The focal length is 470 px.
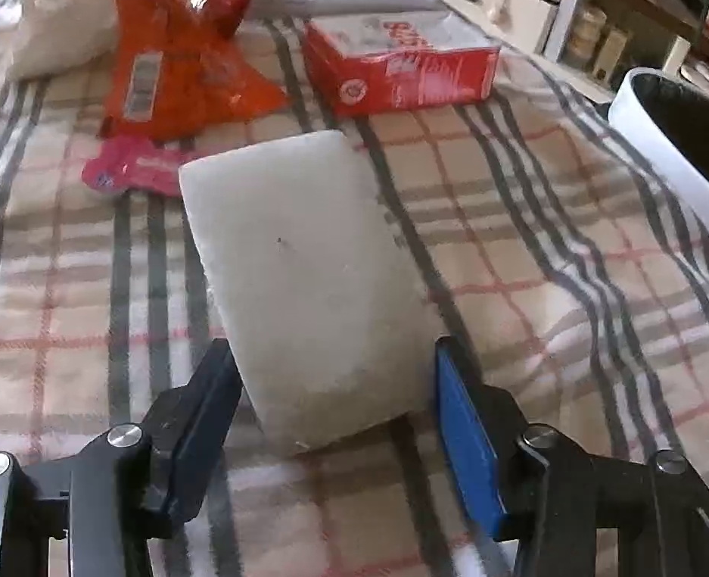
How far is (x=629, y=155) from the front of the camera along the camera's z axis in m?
0.207

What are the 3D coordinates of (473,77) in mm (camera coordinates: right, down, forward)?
(59, -101, 205)

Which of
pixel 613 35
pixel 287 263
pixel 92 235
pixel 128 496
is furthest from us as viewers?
pixel 613 35

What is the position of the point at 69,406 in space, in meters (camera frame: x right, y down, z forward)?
(-0.080, 0.036, 0.113)

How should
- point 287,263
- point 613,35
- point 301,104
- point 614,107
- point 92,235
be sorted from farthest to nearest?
point 613,35, point 614,107, point 301,104, point 92,235, point 287,263

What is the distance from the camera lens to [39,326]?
12.3 centimetres

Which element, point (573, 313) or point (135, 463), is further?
point (573, 313)

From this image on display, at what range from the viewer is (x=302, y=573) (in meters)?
0.102

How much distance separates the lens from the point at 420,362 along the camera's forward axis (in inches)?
4.60

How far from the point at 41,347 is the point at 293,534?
3.63 inches

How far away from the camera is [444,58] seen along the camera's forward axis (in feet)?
0.629

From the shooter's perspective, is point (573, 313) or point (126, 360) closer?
point (126, 360)

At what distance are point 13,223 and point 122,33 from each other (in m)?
0.094

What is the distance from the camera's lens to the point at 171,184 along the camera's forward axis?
15.4 cm

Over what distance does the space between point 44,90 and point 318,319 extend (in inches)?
7.62

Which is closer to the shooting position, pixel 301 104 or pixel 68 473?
pixel 68 473

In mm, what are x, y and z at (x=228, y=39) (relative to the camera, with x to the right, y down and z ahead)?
(-66, -131, 216)

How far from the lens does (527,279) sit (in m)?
0.167

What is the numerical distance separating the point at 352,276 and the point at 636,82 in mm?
283

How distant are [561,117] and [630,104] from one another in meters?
0.051

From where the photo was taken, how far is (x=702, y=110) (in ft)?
0.936

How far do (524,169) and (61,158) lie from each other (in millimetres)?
203

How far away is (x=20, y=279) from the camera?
12.9cm
